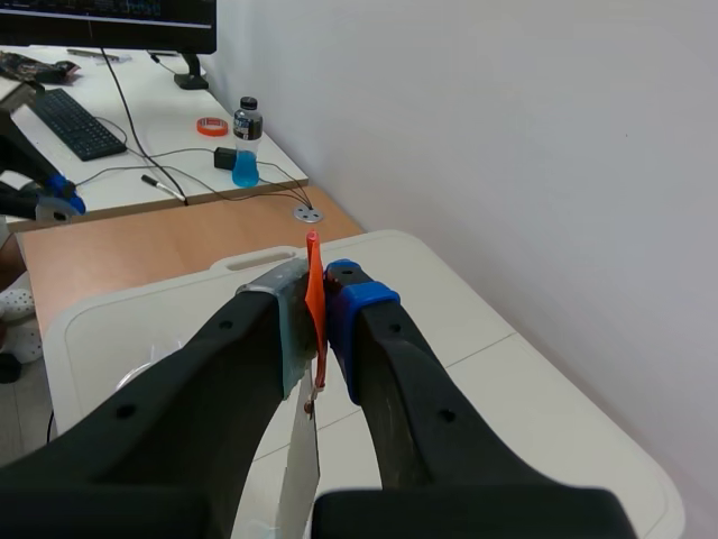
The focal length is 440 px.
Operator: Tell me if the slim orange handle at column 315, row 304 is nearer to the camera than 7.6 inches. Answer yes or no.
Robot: yes
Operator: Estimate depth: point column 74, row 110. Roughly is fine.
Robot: 47 inches
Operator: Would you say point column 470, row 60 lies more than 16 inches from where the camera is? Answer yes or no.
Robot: yes
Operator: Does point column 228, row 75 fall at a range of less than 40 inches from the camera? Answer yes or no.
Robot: no
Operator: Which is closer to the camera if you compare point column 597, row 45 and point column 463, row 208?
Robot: point column 597, row 45
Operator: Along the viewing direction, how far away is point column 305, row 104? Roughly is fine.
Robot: 46 inches
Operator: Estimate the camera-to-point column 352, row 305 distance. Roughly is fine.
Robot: 4 inches
